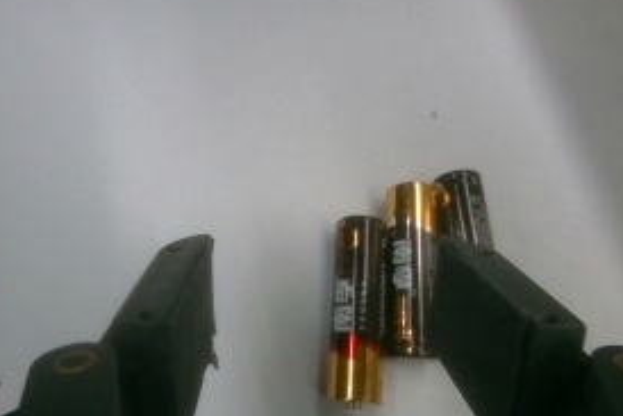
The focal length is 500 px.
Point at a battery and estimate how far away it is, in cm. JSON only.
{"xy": [351, 355], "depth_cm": 12.5}
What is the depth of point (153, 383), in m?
0.070
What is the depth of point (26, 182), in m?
0.143
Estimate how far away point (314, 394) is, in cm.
13.3
